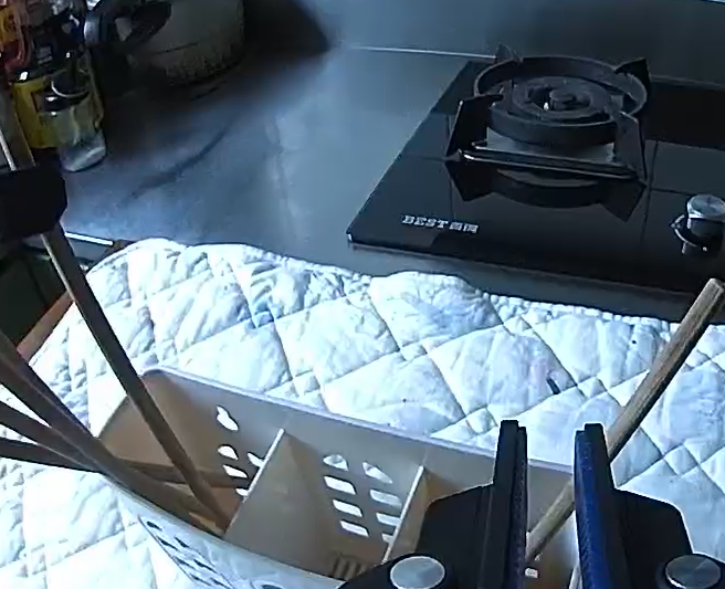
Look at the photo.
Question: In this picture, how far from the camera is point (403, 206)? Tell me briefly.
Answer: The distance between the lens and point (403, 206) is 26 inches.

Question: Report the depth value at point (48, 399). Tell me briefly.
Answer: Point (48, 399) has a depth from the camera of 9 inches.

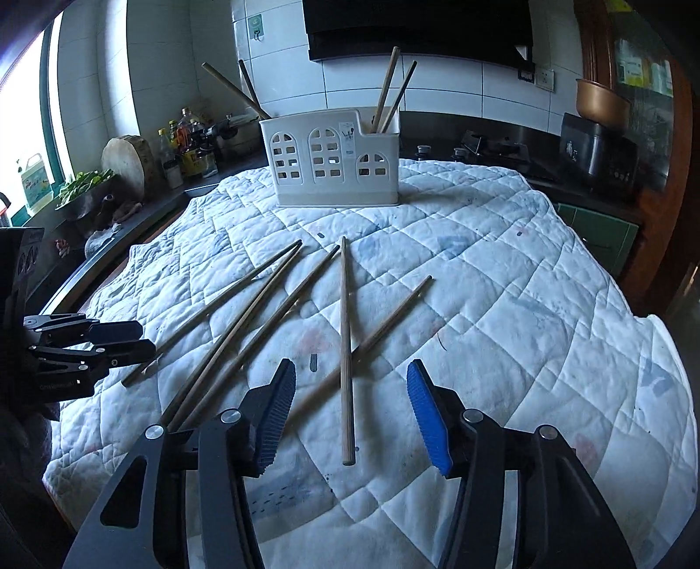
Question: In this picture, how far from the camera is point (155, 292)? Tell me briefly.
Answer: The distance between the lens and point (155, 292) is 11 inches.

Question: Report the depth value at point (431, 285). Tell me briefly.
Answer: Point (431, 285) has a depth from the camera of 9 inches.

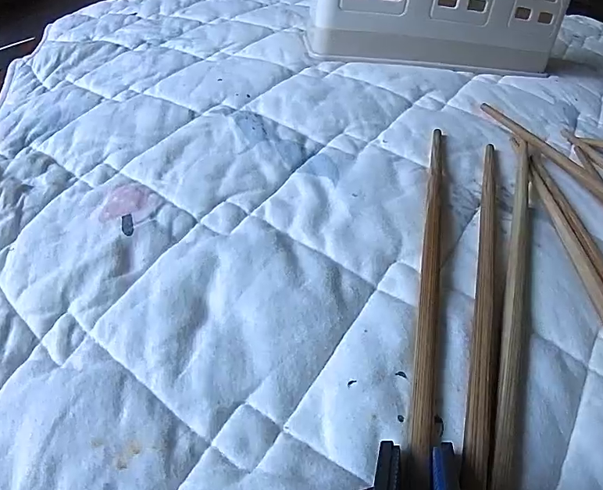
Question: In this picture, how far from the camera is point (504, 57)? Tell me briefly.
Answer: The distance between the lens and point (504, 57) is 13 inches.

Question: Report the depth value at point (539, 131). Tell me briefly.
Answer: Point (539, 131) has a depth from the camera of 10 inches.

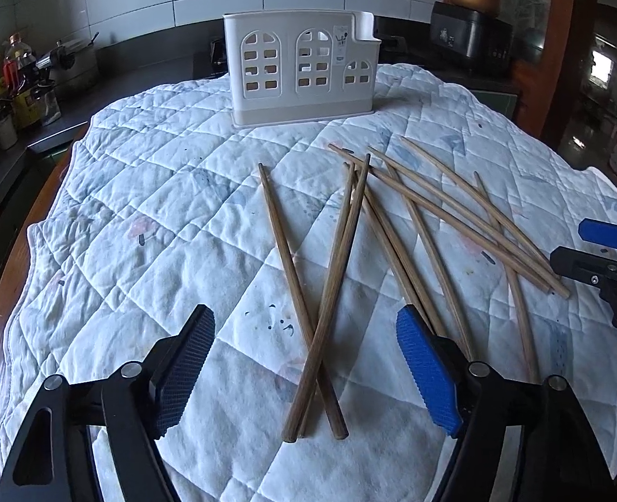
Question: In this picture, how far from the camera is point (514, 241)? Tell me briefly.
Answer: The distance between the lens and point (514, 241) is 9 inches.

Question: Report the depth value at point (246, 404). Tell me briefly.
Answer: Point (246, 404) has a depth from the camera of 5 inches.

